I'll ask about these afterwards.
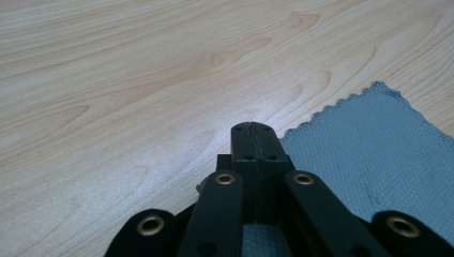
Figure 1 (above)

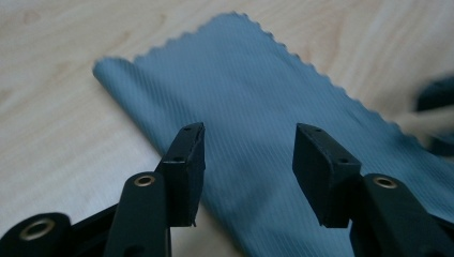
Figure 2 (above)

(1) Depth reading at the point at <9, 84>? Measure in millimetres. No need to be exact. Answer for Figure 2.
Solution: Around 147 millimeters
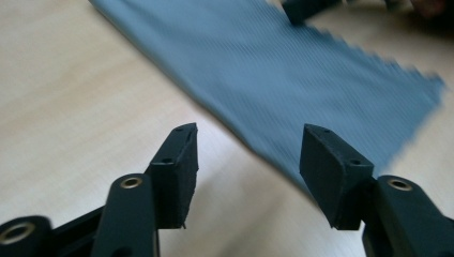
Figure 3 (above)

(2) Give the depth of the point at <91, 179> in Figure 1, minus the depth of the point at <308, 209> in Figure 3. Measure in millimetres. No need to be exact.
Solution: 25 millimeters
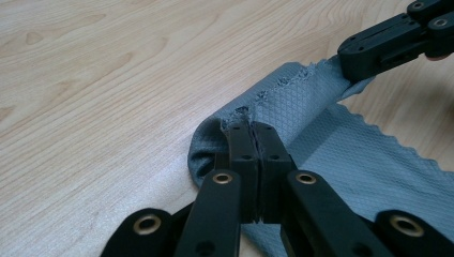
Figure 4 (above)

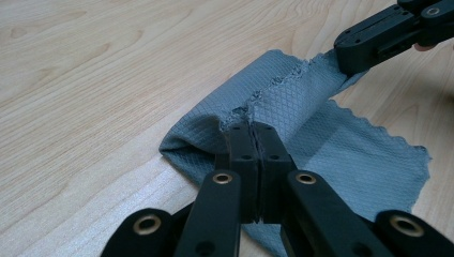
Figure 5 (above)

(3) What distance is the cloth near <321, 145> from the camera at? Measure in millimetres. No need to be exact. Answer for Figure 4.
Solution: Around 155 millimeters
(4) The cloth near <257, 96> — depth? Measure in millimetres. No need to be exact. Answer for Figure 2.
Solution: Around 155 millimeters
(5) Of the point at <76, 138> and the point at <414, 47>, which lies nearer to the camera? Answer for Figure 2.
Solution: The point at <76, 138>
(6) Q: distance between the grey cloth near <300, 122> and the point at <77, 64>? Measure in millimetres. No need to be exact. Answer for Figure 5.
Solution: Around 173 millimeters
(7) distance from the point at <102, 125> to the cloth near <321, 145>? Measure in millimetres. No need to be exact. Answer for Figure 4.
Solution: Around 142 millimeters
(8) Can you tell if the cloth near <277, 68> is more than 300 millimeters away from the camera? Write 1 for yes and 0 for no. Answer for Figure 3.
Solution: 0
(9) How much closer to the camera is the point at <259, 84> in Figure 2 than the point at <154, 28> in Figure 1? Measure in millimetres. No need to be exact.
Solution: 49 millimeters
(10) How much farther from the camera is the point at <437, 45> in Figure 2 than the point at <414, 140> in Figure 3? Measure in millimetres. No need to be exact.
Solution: 55 millimeters
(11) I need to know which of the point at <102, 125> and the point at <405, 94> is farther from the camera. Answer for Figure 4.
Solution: The point at <405, 94>
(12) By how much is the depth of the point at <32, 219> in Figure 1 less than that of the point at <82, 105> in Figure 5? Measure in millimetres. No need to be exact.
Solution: 30 millimeters
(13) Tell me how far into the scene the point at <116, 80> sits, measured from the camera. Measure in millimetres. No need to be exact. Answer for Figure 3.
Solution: Around 158 millimeters
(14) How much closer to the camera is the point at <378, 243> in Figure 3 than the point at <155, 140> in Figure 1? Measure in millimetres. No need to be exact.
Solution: 98 millimeters
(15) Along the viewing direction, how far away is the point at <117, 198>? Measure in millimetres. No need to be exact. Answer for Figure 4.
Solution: Around 121 millimeters
